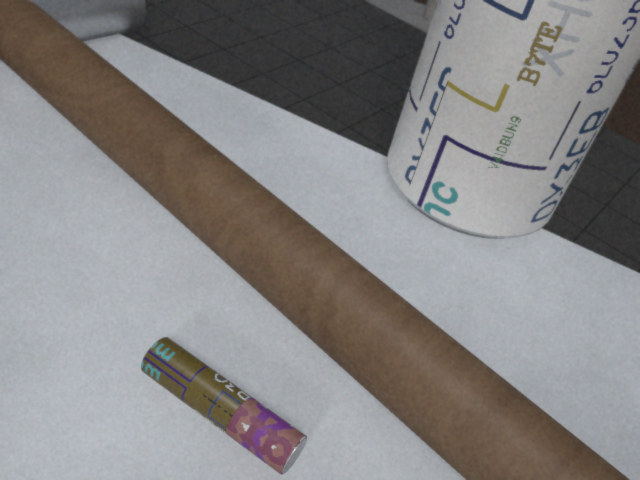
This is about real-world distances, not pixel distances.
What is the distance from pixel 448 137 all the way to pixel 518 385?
0.081 m

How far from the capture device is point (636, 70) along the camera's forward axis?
2875 mm

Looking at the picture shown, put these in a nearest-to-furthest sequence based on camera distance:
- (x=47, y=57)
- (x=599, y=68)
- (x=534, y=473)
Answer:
(x=534, y=473), (x=599, y=68), (x=47, y=57)

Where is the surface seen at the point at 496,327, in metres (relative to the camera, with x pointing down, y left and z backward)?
(0.027, -0.055, -0.214)

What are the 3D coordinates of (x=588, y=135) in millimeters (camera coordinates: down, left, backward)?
(-34, -86, -221)

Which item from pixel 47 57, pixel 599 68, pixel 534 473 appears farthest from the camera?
pixel 47 57

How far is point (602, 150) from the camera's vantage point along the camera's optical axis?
12.49 inches

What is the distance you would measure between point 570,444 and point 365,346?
0.052m

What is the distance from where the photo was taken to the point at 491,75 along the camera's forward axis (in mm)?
205

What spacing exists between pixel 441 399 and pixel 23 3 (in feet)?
0.675

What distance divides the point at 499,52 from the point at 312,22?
0.175 meters

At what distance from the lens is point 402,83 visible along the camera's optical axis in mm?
326

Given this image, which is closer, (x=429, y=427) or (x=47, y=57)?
(x=429, y=427)

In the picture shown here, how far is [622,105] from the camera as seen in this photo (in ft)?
8.499

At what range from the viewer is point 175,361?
16.7 cm

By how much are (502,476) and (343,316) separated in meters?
0.053

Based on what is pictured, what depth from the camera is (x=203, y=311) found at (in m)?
0.194

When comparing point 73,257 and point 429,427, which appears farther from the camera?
point 73,257

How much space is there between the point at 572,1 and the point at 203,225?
119 mm

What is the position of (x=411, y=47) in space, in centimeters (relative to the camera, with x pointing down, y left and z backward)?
(-10.0, -4.8, -35.8)

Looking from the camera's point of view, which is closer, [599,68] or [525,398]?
[525,398]

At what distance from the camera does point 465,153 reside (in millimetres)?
223

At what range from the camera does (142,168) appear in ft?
0.690
